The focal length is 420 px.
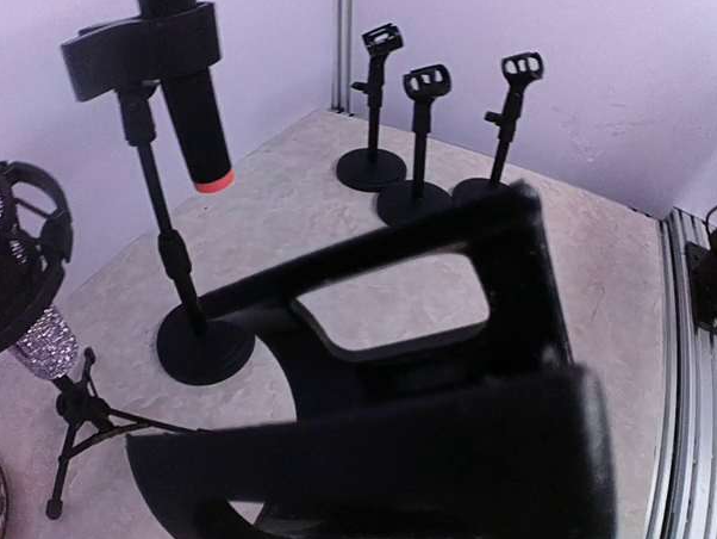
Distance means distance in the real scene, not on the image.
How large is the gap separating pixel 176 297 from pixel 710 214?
33.06 inches

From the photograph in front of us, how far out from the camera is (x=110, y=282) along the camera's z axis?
1.588 ft

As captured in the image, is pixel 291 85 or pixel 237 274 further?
pixel 291 85

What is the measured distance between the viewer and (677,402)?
1.249 ft

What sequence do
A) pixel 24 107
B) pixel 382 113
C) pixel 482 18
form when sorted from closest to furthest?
pixel 24 107
pixel 482 18
pixel 382 113

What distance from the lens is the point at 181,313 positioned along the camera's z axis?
434 millimetres

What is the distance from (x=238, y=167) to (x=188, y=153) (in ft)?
1.388

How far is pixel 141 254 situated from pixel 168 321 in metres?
0.149

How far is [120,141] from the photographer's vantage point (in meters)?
0.453

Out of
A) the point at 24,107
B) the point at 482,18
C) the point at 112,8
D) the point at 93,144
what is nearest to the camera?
the point at 24,107

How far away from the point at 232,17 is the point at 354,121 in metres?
0.340

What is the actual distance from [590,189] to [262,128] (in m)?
0.636

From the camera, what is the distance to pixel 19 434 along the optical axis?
32.4 cm

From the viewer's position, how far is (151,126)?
0.829ft

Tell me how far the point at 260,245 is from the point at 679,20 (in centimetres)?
74.5

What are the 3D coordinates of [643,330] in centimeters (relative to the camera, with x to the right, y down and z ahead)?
(36.4, 7.9, 44.9)

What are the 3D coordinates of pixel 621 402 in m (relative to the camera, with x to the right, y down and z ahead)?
(0.285, 0.145, 0.381)

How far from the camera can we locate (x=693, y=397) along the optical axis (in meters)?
0.374

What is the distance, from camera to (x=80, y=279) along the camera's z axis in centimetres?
47.1

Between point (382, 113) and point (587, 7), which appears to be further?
point (382, 113)

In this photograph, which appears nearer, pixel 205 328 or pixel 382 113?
pixel 205 328

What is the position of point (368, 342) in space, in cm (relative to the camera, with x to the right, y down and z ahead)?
(1.1, 7.7, 43.7)

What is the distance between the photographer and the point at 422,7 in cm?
67.8
